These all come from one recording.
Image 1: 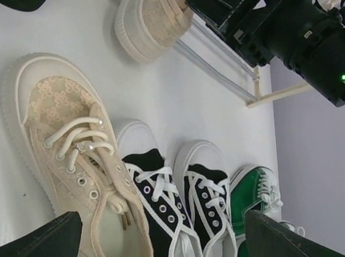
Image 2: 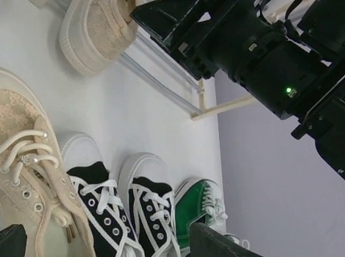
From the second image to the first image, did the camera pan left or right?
left
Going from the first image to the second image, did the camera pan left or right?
right
